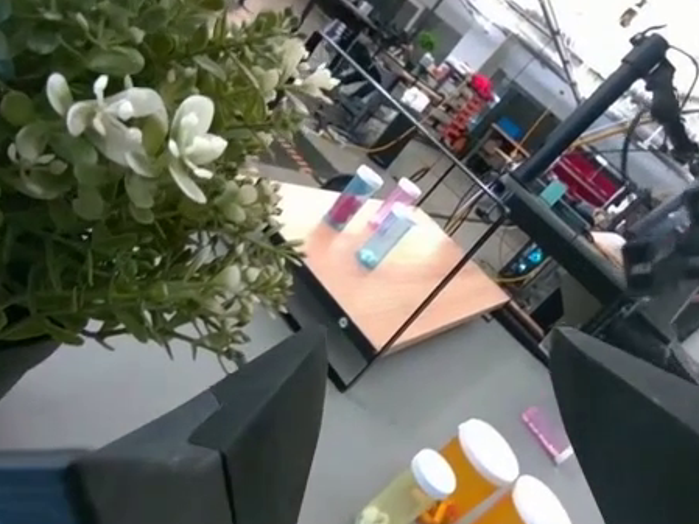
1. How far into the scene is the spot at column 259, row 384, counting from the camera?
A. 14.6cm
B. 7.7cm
B. 7.7cm
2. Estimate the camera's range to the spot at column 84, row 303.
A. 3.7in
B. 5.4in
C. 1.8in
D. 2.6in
B. 5.4in
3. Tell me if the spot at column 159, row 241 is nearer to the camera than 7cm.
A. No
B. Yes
A. No
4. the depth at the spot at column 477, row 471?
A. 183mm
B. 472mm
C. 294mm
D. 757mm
C. 294mm
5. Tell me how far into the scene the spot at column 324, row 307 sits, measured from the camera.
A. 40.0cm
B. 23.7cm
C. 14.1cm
A. 40.0cm
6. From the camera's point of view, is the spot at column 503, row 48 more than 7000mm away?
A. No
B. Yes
A. No
